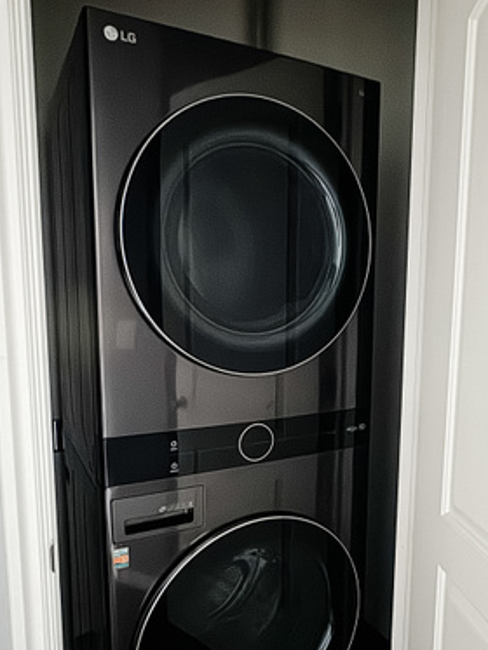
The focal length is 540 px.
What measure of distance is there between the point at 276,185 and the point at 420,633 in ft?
3.41

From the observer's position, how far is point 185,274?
1.04 metres

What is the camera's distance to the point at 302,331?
115 cm

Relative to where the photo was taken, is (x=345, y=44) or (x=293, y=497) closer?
(x=293, y=497)

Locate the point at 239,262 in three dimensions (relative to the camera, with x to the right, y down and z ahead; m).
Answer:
(0.00, -0.12, 1.09)

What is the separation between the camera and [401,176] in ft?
5.92

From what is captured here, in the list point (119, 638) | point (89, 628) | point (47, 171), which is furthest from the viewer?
point (47, 171)

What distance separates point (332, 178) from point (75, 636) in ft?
4.74

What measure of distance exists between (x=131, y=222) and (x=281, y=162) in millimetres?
329

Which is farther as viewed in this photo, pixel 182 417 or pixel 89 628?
pixel 89 628

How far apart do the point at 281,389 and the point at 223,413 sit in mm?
139

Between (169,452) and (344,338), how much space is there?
45 cm

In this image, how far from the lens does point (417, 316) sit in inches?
47.7

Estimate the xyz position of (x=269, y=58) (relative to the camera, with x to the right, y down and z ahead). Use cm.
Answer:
(6, -52, 111)

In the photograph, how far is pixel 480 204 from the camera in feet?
3.14

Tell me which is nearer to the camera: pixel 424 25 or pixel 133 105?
pixel 133 105

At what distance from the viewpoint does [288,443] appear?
1.16m

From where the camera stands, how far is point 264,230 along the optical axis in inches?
43.3

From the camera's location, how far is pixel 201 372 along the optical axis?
1.06 metres

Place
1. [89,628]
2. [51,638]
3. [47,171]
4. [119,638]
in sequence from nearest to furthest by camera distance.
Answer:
[51,638] < [119,638] < [89,628] < [47,171]

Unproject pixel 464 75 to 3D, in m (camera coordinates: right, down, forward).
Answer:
(0.42, -0.46, 1.01)

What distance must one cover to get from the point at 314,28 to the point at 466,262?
1.19 m

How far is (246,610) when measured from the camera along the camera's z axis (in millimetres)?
1193
